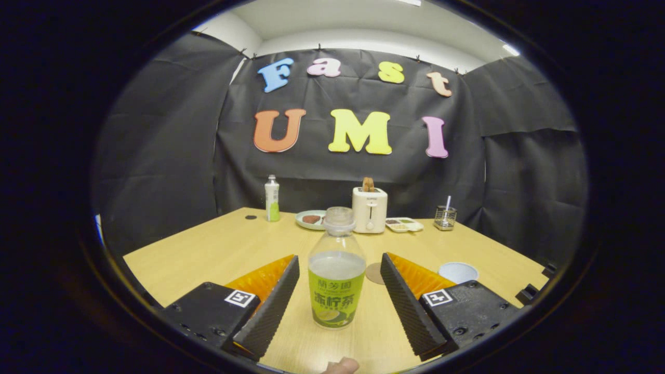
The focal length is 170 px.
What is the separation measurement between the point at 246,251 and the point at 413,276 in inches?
16.35

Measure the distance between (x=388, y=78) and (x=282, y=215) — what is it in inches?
45.69

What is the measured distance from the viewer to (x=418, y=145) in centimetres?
82.8

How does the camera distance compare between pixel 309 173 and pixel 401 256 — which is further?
pixel 309 173

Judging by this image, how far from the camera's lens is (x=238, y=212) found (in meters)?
0.738

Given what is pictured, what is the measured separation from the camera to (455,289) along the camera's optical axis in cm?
6.1

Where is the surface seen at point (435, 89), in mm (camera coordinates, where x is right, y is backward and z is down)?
(685, -799, -815)

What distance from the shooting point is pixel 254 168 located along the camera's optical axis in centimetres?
84.7

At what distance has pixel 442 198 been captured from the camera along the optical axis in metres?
0.849

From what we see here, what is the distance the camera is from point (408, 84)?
32.51 inches

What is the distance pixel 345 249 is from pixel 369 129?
850mm

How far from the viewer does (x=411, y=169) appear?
0.840 meters

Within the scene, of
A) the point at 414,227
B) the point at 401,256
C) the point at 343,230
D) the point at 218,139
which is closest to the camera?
the point at 343,230

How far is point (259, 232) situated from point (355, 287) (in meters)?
0.477

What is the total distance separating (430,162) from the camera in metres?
0.835

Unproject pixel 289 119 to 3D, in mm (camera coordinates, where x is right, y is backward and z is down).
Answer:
(-277, -851, -467)

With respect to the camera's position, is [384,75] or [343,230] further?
[384,75]

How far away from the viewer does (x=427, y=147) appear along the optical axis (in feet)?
2.722

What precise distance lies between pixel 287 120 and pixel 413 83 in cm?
89.6

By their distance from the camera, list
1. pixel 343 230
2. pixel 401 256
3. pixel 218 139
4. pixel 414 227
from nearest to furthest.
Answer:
pixel 343 230, pixel 401 256, pixel 414 227, pixel 218 139

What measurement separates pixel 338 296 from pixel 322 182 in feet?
2.424

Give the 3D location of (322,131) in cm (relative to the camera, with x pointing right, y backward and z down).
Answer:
(-8.1, -85.3, -36.7)

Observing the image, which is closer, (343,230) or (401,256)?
(343,230)
